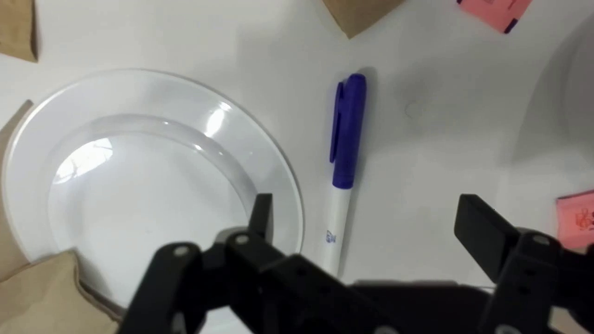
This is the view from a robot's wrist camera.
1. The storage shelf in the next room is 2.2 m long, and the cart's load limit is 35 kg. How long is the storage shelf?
2.2 m
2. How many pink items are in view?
Two
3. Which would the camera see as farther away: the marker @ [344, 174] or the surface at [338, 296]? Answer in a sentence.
In this photo, of the marker @ [344, 174] and the surface at [338, 296], the more distant one is the marker @ [344, 174].
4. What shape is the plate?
Round
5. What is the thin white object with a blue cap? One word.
Marker
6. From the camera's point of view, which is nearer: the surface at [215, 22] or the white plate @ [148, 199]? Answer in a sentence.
Looking at the surface at [215, 22] and the white plate @ [148, 199], what sits nearer the lens is the surface at [215, 22].
